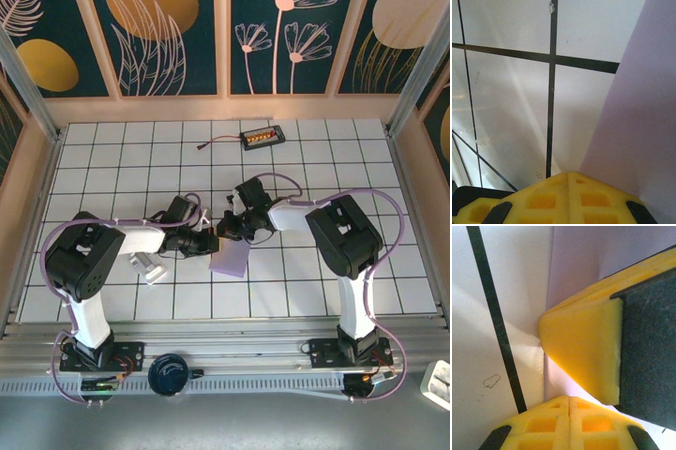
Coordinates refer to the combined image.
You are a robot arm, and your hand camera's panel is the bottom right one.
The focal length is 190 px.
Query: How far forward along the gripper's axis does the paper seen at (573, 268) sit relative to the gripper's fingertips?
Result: 2.2cm
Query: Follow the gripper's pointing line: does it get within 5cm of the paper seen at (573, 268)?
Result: Nope
